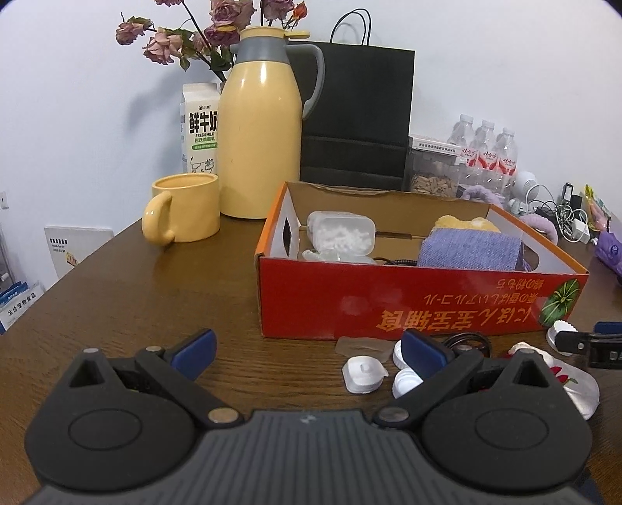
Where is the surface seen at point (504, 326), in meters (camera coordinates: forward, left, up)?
(0.215, -0.176, -0.060)

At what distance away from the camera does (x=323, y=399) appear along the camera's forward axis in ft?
0.557

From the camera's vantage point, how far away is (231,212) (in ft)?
1.442

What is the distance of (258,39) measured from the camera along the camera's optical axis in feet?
1.116

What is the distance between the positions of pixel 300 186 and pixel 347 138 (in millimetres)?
212

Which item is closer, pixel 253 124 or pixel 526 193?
pixel 253 124

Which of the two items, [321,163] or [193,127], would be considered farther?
[321,163]

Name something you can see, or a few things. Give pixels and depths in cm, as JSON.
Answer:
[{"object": "folded lilac knitted cloth", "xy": [470, 253], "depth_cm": 23.5}]

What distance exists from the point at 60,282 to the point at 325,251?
322 mm

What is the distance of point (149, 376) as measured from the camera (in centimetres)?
7.4

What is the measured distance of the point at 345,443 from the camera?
0.050 m

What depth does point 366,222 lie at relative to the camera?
1.010 feet

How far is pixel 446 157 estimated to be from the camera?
18.94 inches

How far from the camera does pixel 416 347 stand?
11.8 centimetres

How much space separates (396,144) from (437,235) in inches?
12.35

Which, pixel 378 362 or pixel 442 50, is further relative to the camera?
pixel 442 50

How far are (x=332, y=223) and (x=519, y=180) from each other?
1.923 ft

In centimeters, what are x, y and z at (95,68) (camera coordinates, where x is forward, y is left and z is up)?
(53.7, 63.0, 56.6)
